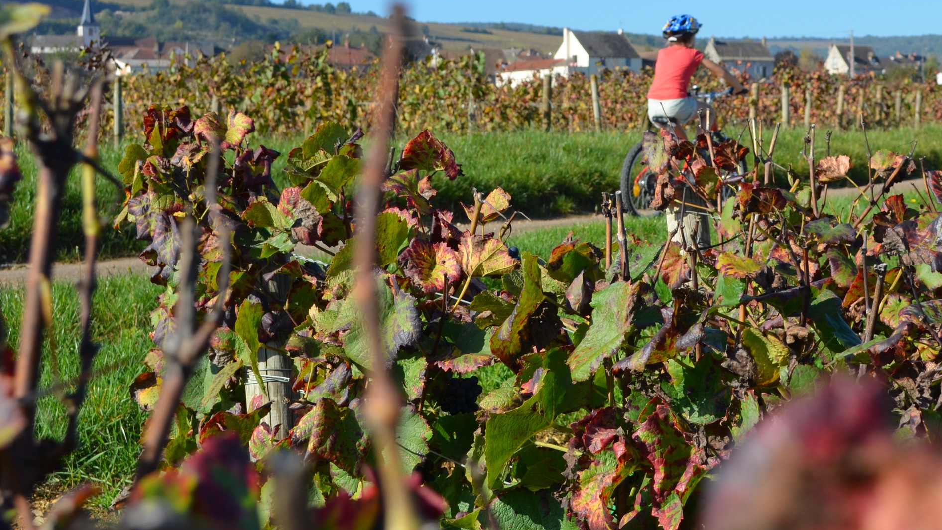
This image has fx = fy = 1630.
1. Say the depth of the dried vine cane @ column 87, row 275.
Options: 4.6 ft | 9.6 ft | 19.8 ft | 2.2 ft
9.6 ft
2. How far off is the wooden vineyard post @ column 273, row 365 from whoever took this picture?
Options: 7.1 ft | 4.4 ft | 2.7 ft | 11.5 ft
11.5 ft
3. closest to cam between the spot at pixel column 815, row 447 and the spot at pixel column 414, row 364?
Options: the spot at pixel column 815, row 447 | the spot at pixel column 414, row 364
the spot at pixel column 815, row 447
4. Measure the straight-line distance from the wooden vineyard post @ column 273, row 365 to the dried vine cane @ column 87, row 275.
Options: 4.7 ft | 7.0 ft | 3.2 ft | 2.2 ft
2.2 ft
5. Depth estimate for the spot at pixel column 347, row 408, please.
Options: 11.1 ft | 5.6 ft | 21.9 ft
11.1 ft
